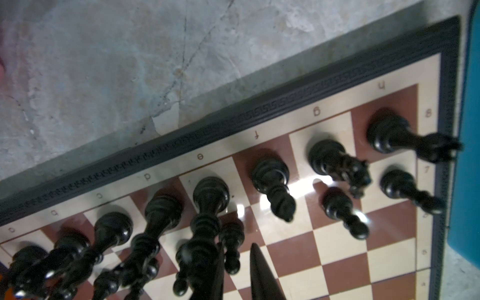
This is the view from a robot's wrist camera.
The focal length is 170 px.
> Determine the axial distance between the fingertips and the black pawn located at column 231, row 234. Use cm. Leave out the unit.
0.8
